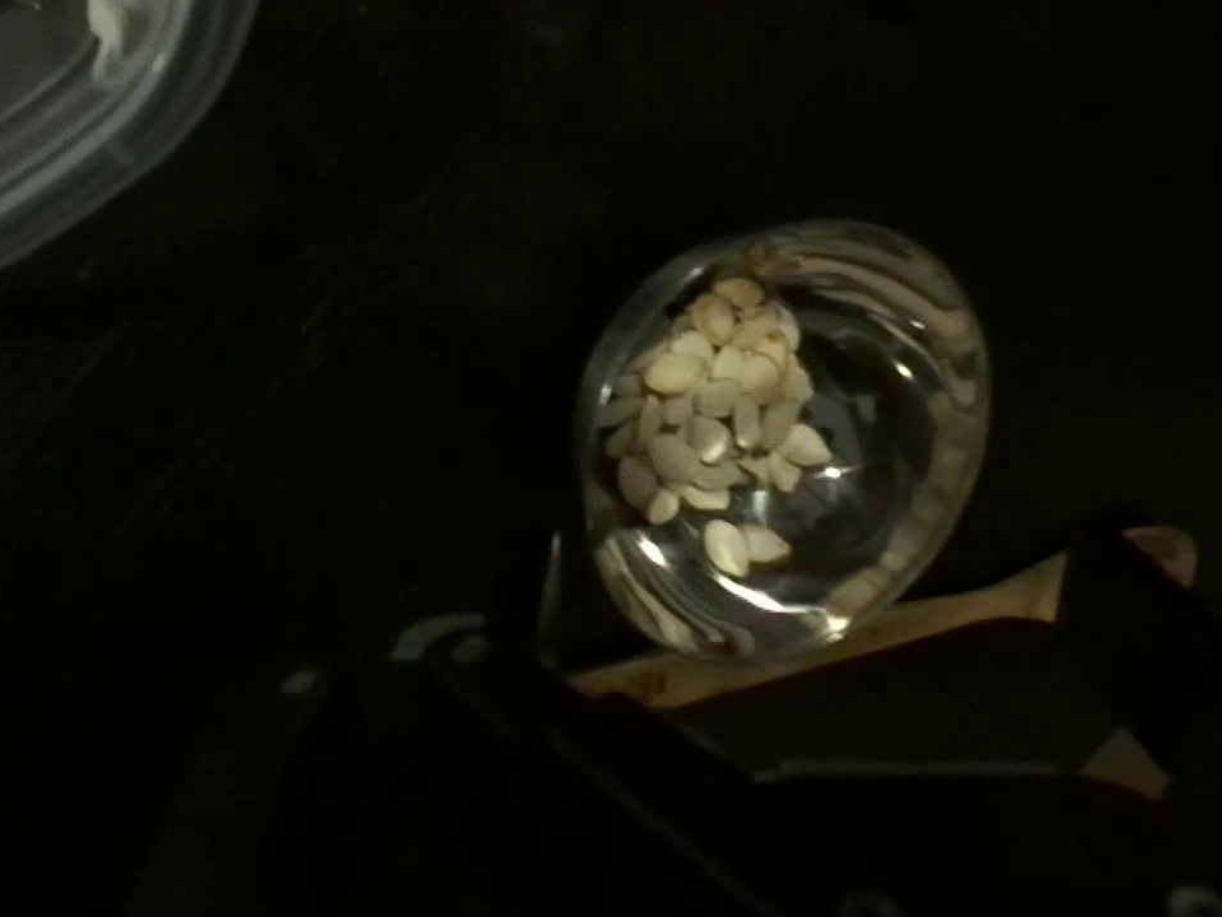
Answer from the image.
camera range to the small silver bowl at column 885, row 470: 10.8 in
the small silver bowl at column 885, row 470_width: 4.5 in
